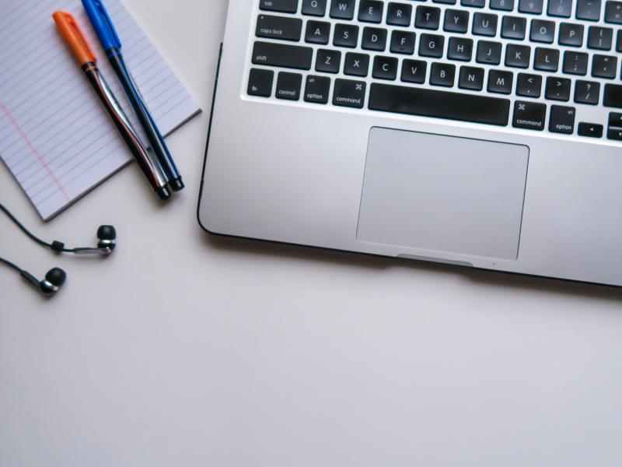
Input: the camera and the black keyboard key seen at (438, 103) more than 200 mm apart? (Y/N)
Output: Y
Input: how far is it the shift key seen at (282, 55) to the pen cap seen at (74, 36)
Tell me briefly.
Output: About 146 mm apart.
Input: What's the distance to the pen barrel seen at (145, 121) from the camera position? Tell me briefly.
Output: Approximately 532 mm.
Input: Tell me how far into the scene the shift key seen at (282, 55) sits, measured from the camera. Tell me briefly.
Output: I'd estimate 513 mm.
